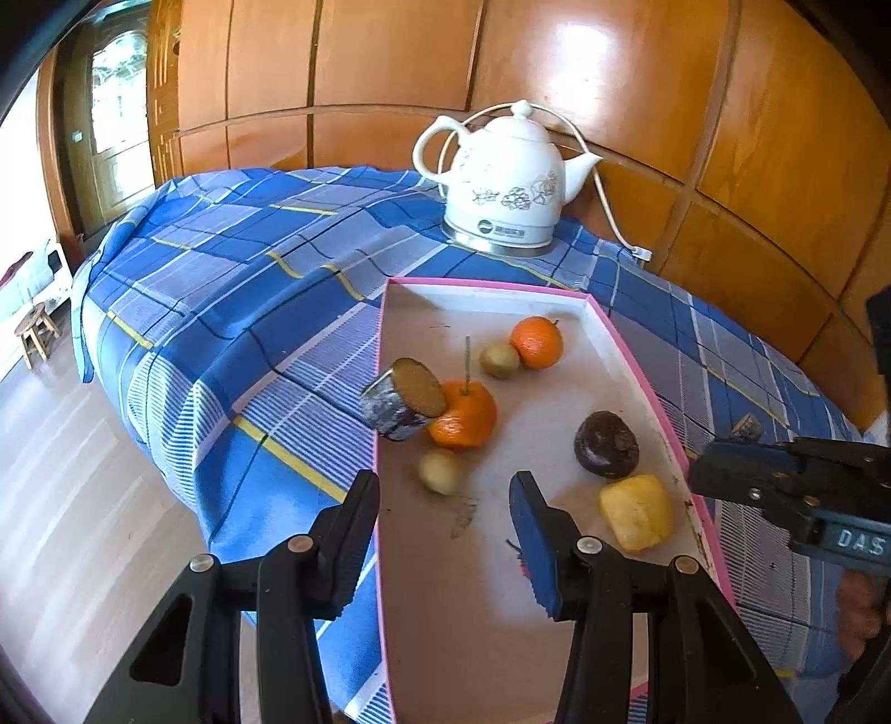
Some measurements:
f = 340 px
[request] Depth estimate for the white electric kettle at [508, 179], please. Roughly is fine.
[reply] 33 cm
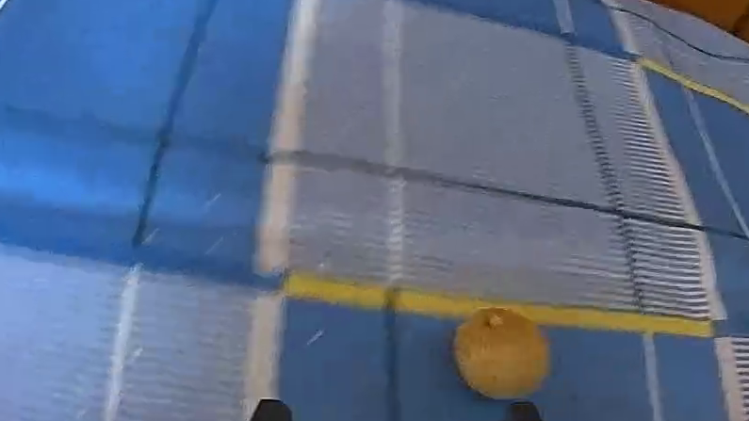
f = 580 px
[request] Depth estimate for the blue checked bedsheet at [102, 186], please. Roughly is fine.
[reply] 17 cm
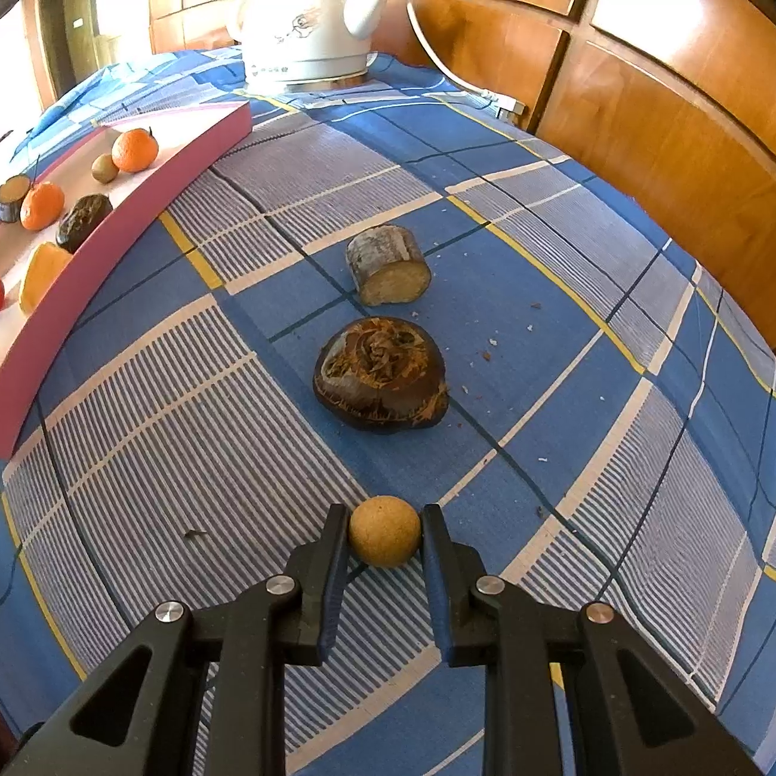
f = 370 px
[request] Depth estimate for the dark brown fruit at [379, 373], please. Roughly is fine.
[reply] 12 cm
